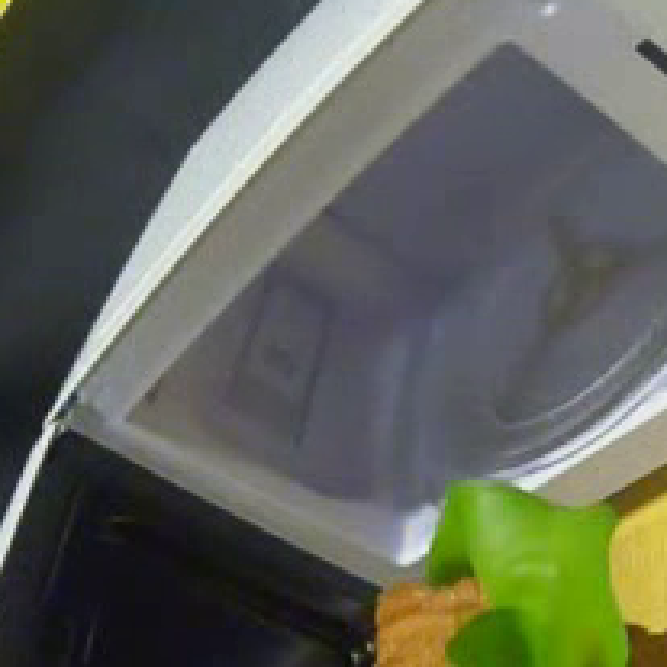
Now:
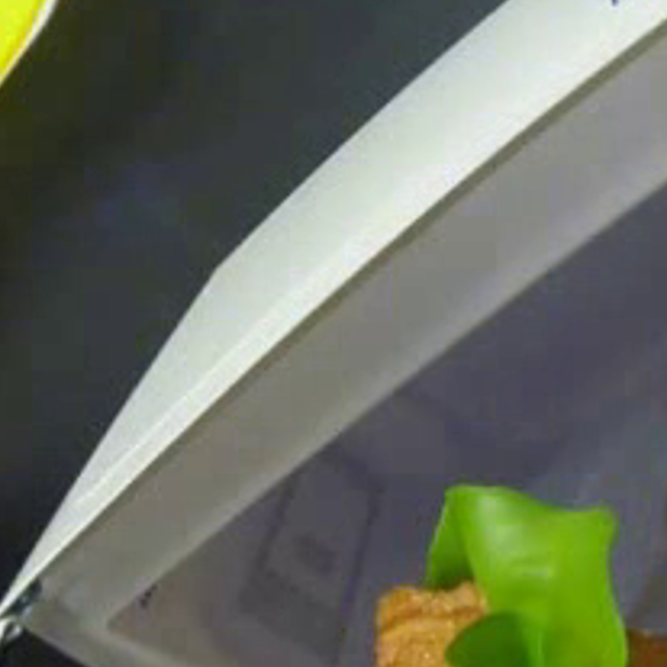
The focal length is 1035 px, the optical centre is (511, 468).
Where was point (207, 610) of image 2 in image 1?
[200, 406]
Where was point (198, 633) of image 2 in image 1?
[195, 424]
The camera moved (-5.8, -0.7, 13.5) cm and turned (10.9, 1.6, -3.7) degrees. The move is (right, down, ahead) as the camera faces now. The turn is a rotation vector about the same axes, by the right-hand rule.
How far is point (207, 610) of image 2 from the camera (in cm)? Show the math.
In image 1: (200, 406)
Lens distortion: too large to triangulate
Depth by eye ≈ 32.4 cm
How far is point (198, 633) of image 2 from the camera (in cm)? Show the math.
In image 1: (195, 424)
Lens distortion: too large to triangulate
Depth by eye ≈ 31.2 cm
